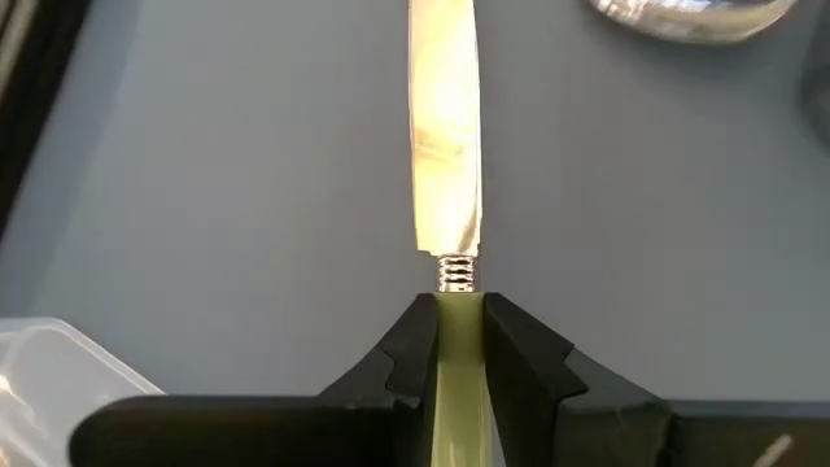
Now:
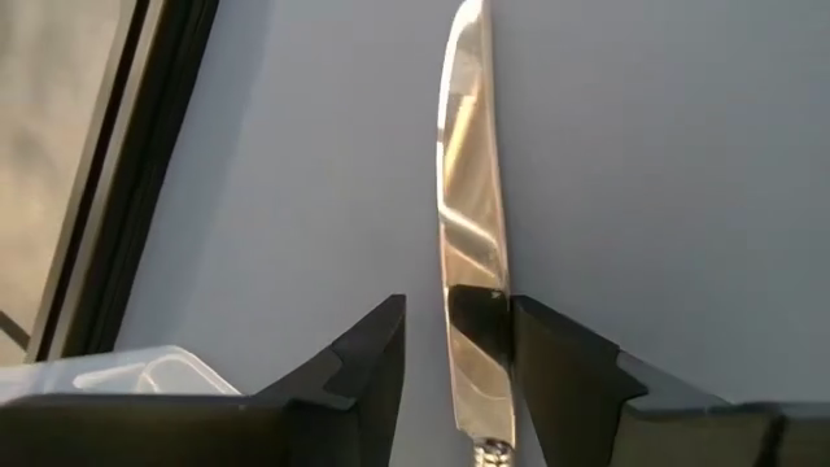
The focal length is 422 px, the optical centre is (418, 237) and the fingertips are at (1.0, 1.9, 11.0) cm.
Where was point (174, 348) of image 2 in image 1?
[50, 319]
